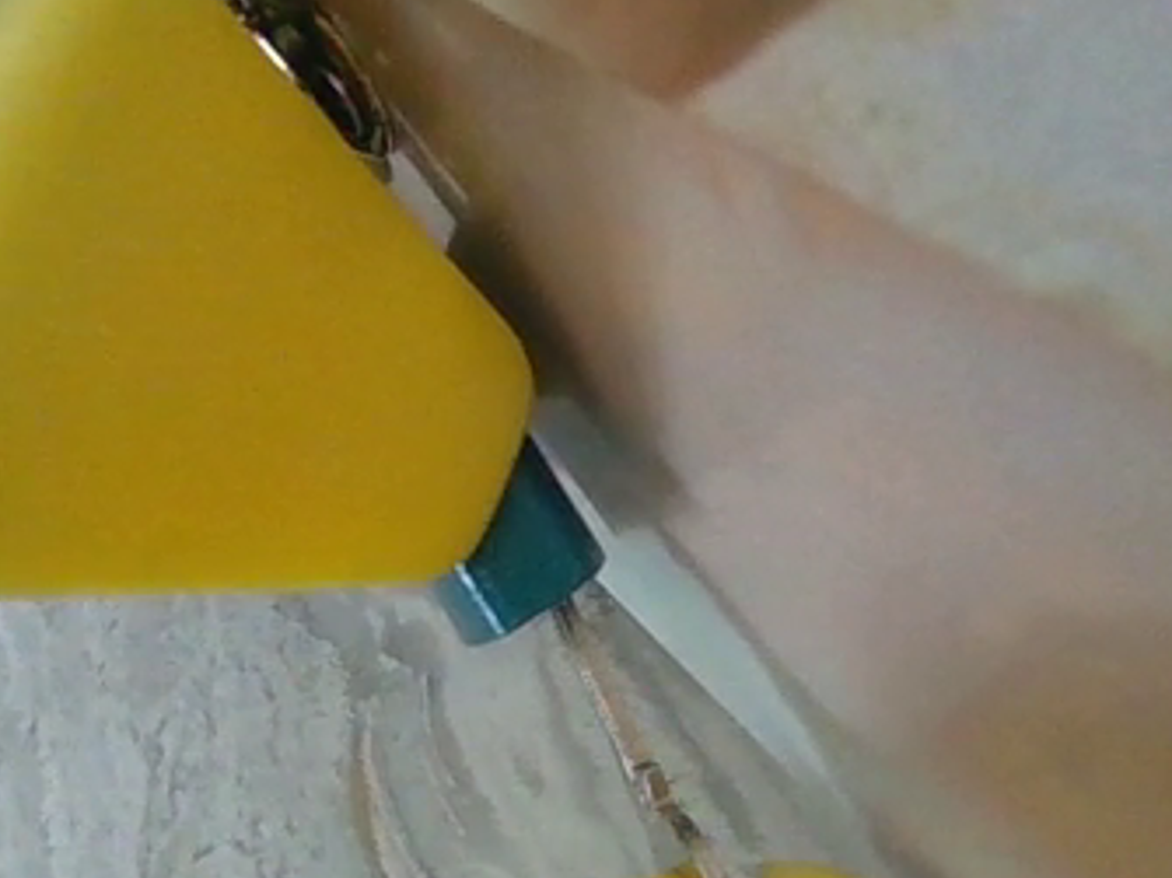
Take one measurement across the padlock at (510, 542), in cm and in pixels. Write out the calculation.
Physical size ~ 1.0 cm
Endpoints: (435, 589), (572, 505)
Size in pixels = sqrt((572 - 435)**2 + (589 - 505)**2) = 161 px
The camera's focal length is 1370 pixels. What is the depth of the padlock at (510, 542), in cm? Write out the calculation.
Depth = focal length * physical size / size in pixels = 1370 * 1.0 / 161 = 8.5 cm
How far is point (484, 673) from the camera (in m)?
0.18
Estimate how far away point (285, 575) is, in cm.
7.1
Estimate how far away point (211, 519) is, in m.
0.07
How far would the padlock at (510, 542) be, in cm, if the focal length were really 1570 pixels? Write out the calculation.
Depth = focal length * physical size / size in pixels = 1570 * 1.0 / 161 = 9.8 cm
